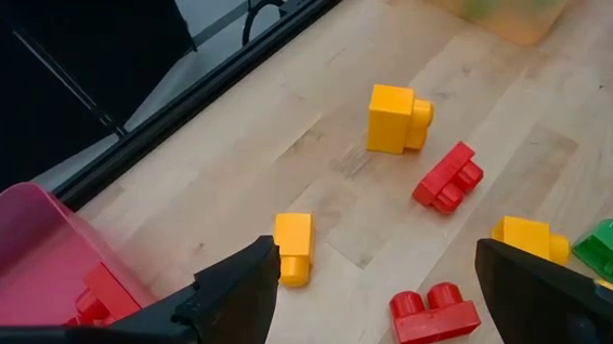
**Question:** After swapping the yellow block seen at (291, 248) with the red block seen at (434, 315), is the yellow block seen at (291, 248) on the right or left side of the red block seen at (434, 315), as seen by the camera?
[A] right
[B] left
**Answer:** [A] right

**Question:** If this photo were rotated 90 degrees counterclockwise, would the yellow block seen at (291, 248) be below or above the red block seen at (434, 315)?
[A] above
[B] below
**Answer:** [B] below

